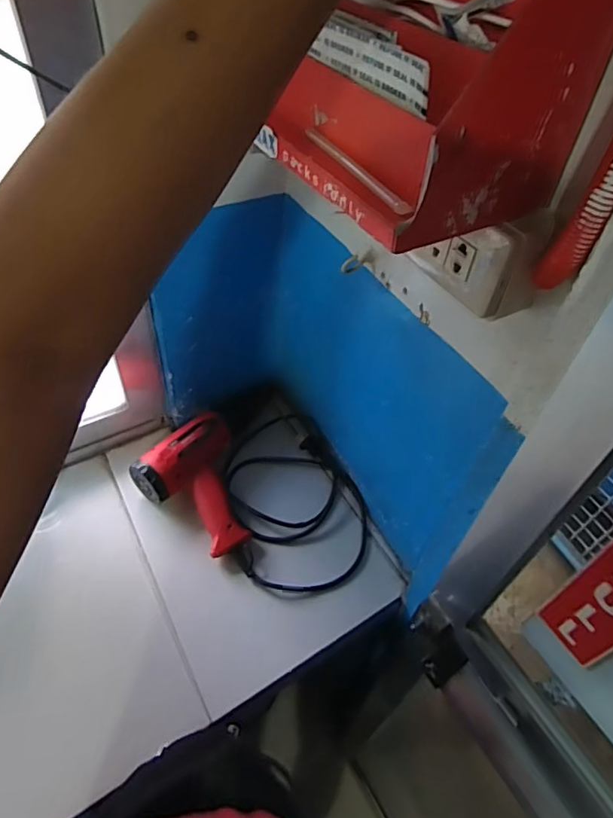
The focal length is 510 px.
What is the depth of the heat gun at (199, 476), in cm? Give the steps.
Edges: (167, 435), (243, 544)
Real span ≈ 19.7 cm
Span in pixels = √((243 − 167)² + (544 − 435)²) = 133 px
Depth = focal length × real span ÷ span in pixels = 510 × 19.7 ÷ 133 = 75.5 cm
